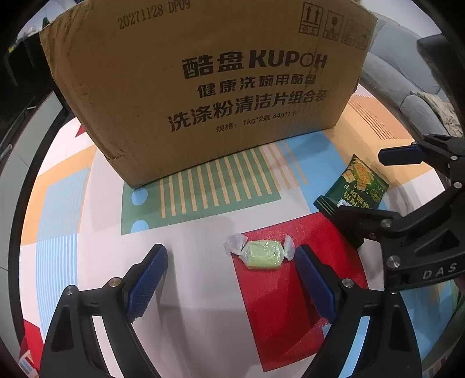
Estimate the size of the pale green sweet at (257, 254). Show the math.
Actual size ≈ 2.6 cm
Endpoints: (243, 254), (284, 254)
Size in pixels = 284 - 243 = 41 px
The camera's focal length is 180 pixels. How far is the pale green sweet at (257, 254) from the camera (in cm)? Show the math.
Depth = focal length * actual size / size in pixels = 180 * 2.6 / 41 = 11.4 cm
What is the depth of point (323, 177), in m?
0.146
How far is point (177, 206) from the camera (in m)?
0.137
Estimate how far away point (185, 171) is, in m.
0.152
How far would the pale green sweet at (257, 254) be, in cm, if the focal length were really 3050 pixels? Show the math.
Depth = focal length * actual size / size in pixels = 3050 * 2.6 / 41 = 193.4 cm
